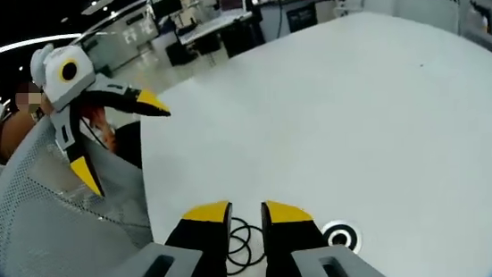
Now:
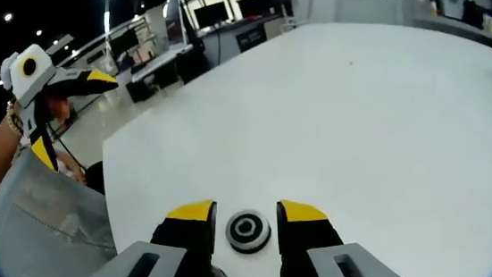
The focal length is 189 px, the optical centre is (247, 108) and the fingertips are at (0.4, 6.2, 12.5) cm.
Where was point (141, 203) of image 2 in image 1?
[179, 179]
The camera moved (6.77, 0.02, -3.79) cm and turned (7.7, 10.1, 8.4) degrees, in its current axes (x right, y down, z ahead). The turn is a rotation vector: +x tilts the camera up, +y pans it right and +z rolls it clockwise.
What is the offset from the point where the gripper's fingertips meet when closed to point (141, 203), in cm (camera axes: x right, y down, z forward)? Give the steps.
Same point in image 1: (179, 179)
Lens distortion: too large to triangulate
Depth ≈ 22.3 cm
Right of the camera ≈ -15.7 cm
Down from the camera ≈ 14.1 cm
From the fingertips = (right, down, depth) − fingertips = (-15.7, 14.1, 22.3) − (0.4, 6.2, 12.5) = (-16.1, 7.9, 9.8) cm
Would closing now pinch that exact spot? no
